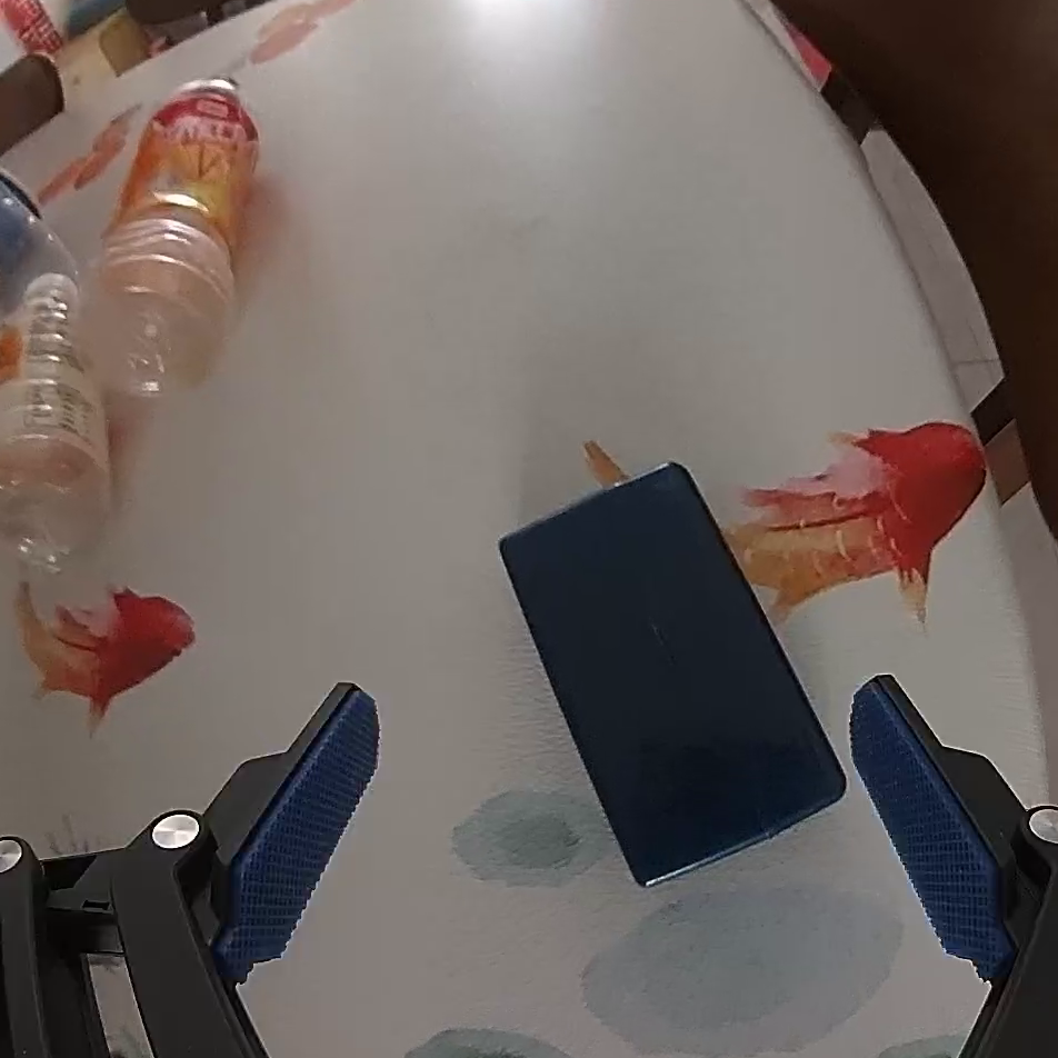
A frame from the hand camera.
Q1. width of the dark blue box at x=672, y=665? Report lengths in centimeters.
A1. About 5.2 cm

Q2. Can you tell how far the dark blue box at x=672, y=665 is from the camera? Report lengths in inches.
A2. About 6.0 in

